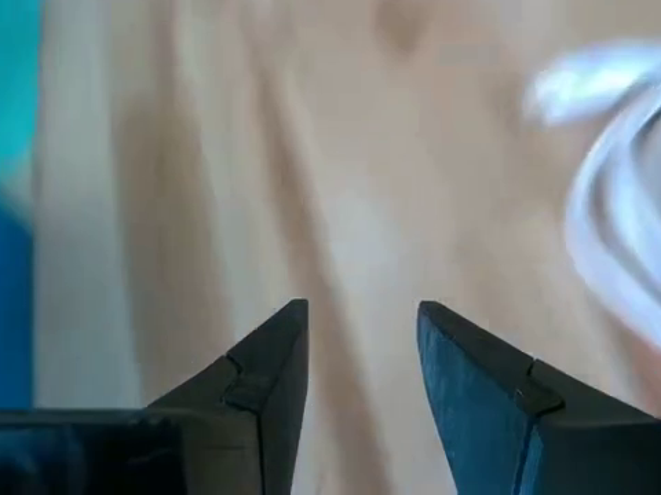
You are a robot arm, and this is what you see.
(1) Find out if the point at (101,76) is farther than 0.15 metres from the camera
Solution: yes
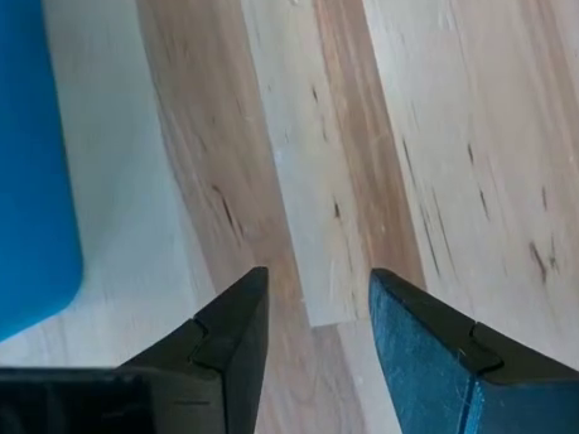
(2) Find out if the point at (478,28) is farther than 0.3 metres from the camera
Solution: no
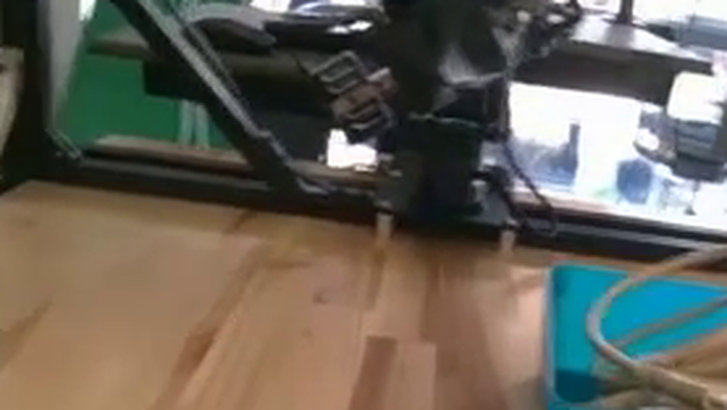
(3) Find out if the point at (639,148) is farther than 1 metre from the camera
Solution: yes
